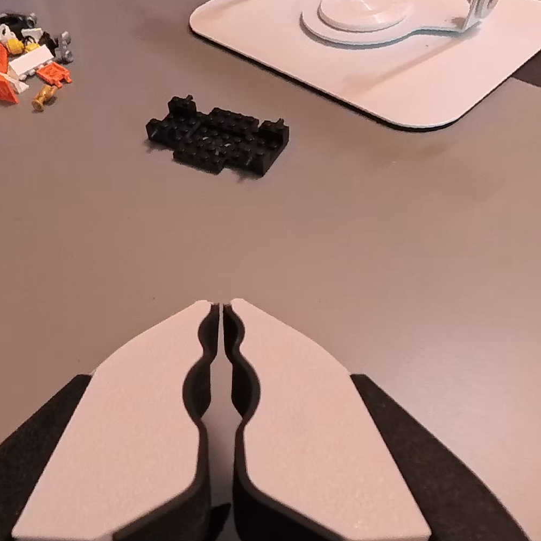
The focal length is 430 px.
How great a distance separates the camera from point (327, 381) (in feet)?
0.305

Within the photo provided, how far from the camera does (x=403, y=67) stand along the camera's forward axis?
0.312m

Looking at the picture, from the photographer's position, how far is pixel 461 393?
17.4cm

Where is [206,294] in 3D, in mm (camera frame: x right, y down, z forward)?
(-32, 14, 205)

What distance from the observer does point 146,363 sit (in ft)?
0.309

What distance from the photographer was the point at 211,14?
0.368 m

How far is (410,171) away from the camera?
0.256 m

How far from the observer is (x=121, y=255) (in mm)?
220

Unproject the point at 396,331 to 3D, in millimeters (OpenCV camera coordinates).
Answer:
(53, 29, 193)

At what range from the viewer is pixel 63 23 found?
1.248ft

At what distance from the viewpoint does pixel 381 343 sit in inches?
7.42
